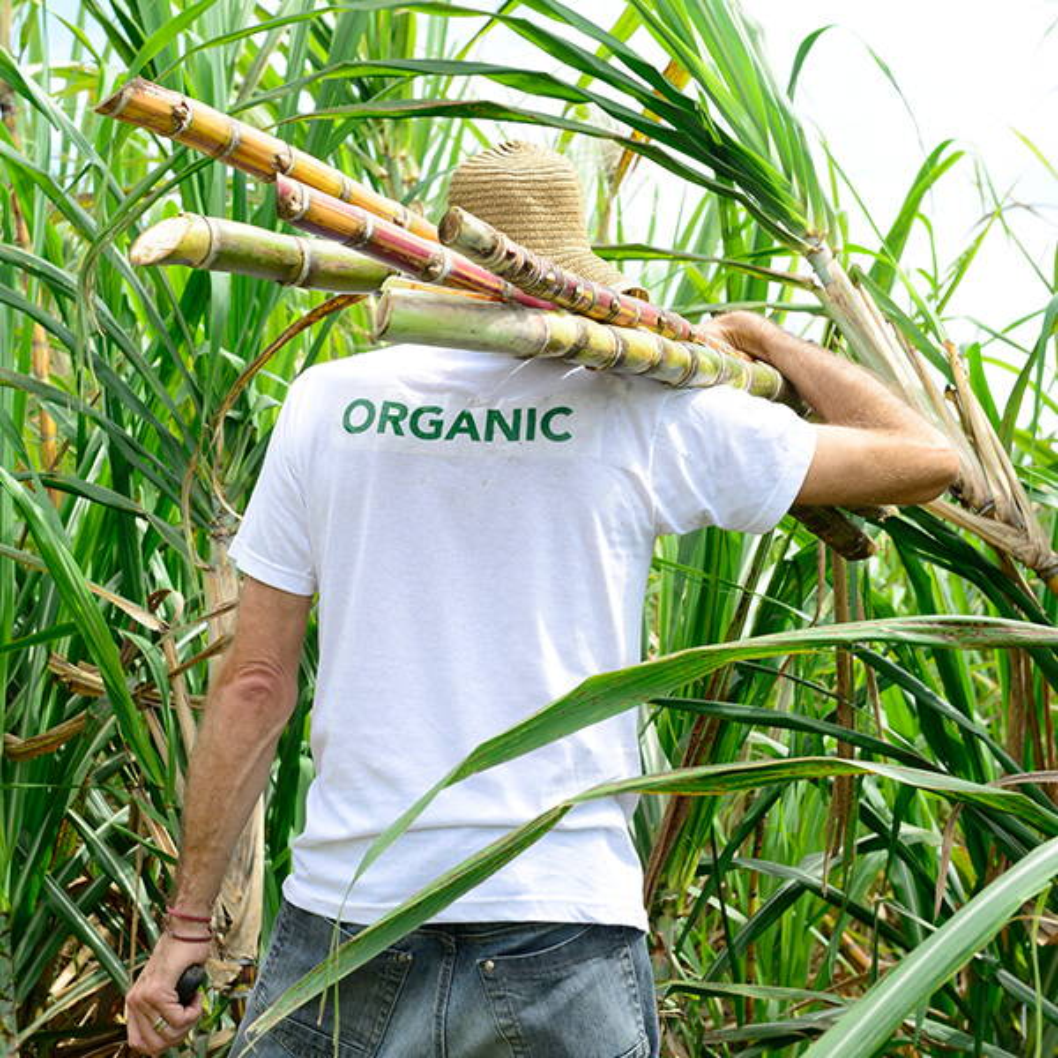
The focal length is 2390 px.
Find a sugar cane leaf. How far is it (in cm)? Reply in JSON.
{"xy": [637, 785], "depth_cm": 207.6}
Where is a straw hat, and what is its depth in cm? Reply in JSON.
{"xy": [533, 207], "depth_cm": 271.8}
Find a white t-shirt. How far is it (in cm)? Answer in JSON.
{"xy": [485, 600], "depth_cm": 276.1}
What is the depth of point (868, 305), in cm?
286.3
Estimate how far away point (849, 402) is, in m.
2.779
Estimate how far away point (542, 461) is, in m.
2.745
